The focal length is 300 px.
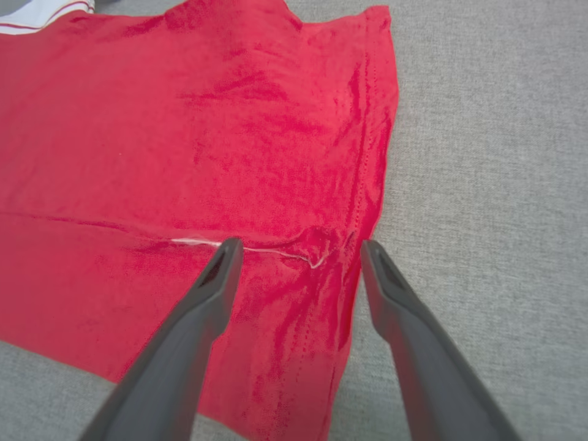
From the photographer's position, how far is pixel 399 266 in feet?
0.467

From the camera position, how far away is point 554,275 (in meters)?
0.133

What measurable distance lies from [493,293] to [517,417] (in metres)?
0.049

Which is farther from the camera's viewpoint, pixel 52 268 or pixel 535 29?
pixel 535 29

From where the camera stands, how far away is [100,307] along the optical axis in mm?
152

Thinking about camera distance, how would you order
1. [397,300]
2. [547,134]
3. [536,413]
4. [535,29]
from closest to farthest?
[397,300] < [536,413] < [547,134] < [535,29]

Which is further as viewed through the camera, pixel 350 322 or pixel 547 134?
pixel 547 134

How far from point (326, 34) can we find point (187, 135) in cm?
11.2

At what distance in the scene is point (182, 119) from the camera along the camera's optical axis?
0.612 ft

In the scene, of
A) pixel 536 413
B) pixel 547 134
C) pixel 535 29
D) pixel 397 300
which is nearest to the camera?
pixel 397 300

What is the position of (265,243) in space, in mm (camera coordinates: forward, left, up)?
(148, 14, -11)

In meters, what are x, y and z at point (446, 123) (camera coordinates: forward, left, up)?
(0.168, -0.085, 0.054)

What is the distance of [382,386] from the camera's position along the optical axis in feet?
0.417

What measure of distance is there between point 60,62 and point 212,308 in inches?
10.73

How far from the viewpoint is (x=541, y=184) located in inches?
5.87

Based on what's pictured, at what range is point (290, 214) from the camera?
5.98 inches

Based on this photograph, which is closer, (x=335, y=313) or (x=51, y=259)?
(x=335, y=313)

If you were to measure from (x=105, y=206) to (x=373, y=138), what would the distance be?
156 mm

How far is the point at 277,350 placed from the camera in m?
0.130

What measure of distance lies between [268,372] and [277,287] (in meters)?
0.036

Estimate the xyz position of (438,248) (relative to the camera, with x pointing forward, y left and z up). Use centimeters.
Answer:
(14.3, -6.8, -1.4)

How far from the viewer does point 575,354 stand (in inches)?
4.78

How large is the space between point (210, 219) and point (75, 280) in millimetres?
82
